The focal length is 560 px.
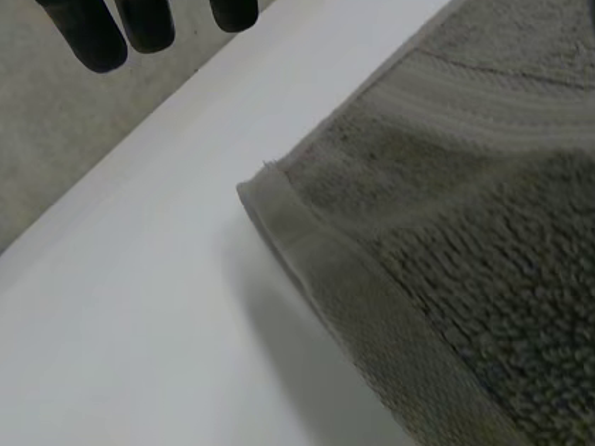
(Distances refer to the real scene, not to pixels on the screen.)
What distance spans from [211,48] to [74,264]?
316 mm

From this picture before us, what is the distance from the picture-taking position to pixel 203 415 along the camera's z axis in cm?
20.2

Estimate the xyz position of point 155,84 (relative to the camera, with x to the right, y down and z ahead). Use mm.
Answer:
(-160, -157, 622)

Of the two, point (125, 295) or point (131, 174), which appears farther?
point (131, 174)

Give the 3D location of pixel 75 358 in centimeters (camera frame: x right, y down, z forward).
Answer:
(-11.9, 7.3, 30.5)

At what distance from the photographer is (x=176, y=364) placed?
0.772ft

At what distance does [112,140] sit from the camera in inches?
24.75

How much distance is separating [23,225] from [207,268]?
444 mm

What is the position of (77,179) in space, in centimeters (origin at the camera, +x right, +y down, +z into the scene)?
(-24.8, -5.0, 63.1)

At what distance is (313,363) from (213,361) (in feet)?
0.175

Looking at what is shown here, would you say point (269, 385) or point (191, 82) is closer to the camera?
point (269, 385)

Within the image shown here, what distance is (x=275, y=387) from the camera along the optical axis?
188 millimetres

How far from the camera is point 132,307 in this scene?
0.301m

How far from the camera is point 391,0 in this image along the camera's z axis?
1.215 ft

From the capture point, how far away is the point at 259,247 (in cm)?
25.6

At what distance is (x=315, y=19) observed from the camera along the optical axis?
461 millimetres

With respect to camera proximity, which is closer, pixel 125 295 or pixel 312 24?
pixel 125 295

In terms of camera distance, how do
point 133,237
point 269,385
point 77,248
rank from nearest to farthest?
point 269,385, point 133,237, point 77,248

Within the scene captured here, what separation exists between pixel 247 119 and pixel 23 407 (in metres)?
0.222

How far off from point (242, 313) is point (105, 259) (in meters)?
0.188

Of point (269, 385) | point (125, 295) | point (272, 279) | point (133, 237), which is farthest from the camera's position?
point (133, 237)

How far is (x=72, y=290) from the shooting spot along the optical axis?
1.258ft

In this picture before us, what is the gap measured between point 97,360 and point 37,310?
5.87 inches
